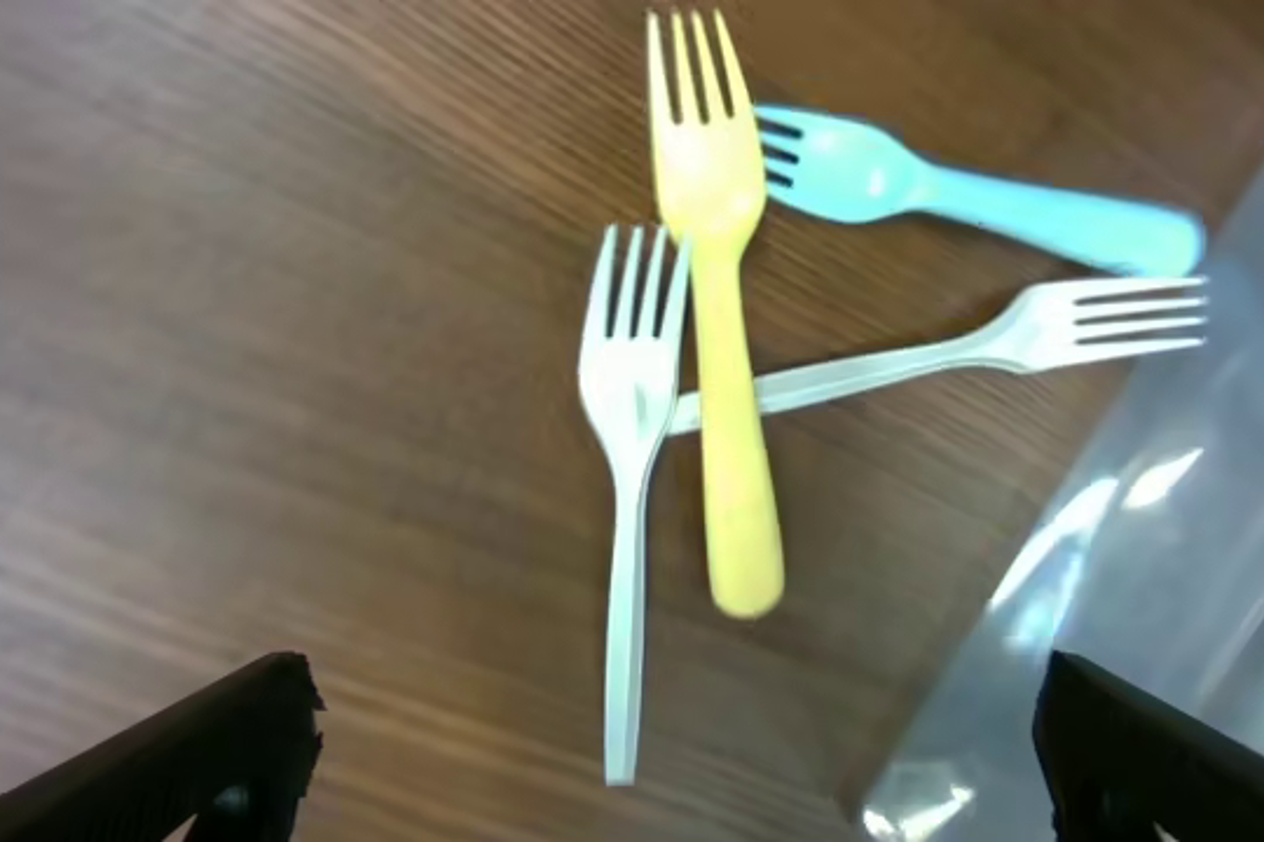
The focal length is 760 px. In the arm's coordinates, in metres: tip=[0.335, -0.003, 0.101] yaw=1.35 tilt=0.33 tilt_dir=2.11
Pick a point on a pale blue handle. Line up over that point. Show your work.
Pale blue handle: pixel (1134, 237)
Going straight down, the gripper lands at: (572, 452)
Error right in the picture ≈ 0.165 m
Error up in the picture ≈ 0.059 m
Picture right, in the arm's axes = (cos(yaw), sin(yaw)) = (cos(1.35), sin(1.35)) = (0.219, 0.976)
Picture up, in the arm's axes = (-sin(yaw), cos(yaw)) = (-0.976, 0.219)
Move = error right × picture right + error up × picture up = 0.165 × (0.219, 0.976) + 0.059 × (-0.976, 0.219) = (-0.021, 0.174) m
Goal = tip + move = (0.335, -0.003) + (-0.021, 0.174) = (0.314, 0.171) m
Distance to move = √((-0.021)² + 0.174²) = 0.175 m
Already lined up (within 0.02 m)? 0.175 ≥ 0.02, so no
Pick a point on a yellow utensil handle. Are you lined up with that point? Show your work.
Yellow utensil handle: pixel (743, 541)
Going straight down, the gripper lands at: (572, 452)
Error right in the picture ≈ 0.046 m
Error up in the picture ≈ -0.026 m
Picture right, in the arm's axes = (cos(yaw), sin(yaw)) = (cos(1.35), sin(1.35)) = (0.219, 0.976)
Picture up, in the arm's axes = (-sin(yaw), cos(yaw)) = (-0.976, 0.219)
Move = error right × picture right + error up × picture up = 0.046 × (0.219, 0.976) + (-0.026) × (-0.976, 0.219) = (0.035, 0.039) m
Goal = tip + move = (0.335, -0.003) + (0.035, 0.039) = (0.370, 0.036) m
Distance to move = √(0.035² + 0.039²) = 0.052 m
Lined up (within 0.02 m)? 0.052 ≥ 0.02, so no
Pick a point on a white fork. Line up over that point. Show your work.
White fork: pixel (1045, 335)
Going straight down, the gripper lands at: (572, 452)
Error right in the picture ≈ 0.141 m
Error up in the picture ≈ 0.030 m
Picture right, in the arm's axes = (cos(yaw), sin(yaw)) = (cos(1.35), sin(1.35)) = (0.219, 0.976)
Picture up, in the arm's axes = (-sin(yaw), cos(yaw)) = (-0.976, 0.219)
Move = error right × picture right + error up × picture up = 0.141 × (0.219, 0.976) + 0.030 × (-0.976, 0.219) = (0.002, 0.144) m
Goal = tip + move = (0.335, -0.003) + (0.002, 0.144) = (0.337, 0.141) m
Distance to move = √(0.002² + 0.144²) = 0.144 m
Already lined up (within 0.02 m)? 0.144 ≥ 0.02, so no
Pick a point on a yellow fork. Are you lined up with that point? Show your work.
Yellow fork: pixel (708, 150)
Going straight down, the gripper lands at: (572, 452)
Error right in the picture ≈ 0.031 m
Error up in the picture ≈ 0.076 m
Picture right, in the arm's axes = (cos(yaw), sin(yaw)) = (cos(1.35), sin(1.35)) = (0.219, 0.976)
Picture up, in the arm's axes = (-sin(yaw), cos(yaw)) = (-0.976, 0.219)
Move = error right × picture right + error up × picture up = 0.031 × (0.219, 0.976) + 0.076 × (-0.976, 0.219) = (-0.067, 0.047) m
Goal = tip + move = (0.335, -0.003) + (-0.067, 0.047) = (0.268, 0.044) m
Distance to move = √((-0.067)² + 0.047²) = 0.082 m
Lined up (within 0.02 m)? 0.082 ≥ 0.02, so no
